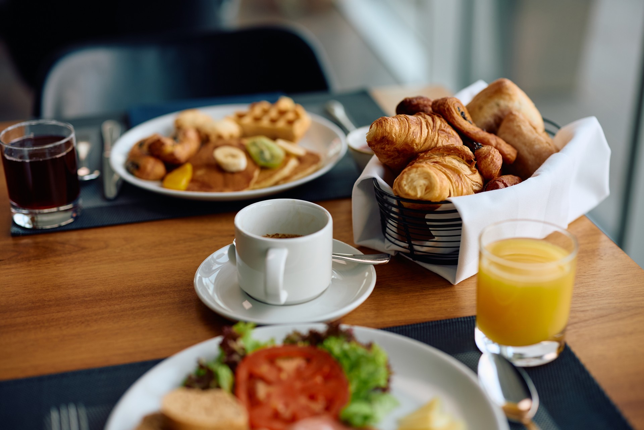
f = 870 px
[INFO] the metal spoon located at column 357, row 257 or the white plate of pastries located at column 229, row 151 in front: The metal spoon
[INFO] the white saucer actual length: 6 inches
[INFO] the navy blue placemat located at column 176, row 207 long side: 17 inches
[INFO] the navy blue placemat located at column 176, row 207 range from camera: 37 inches
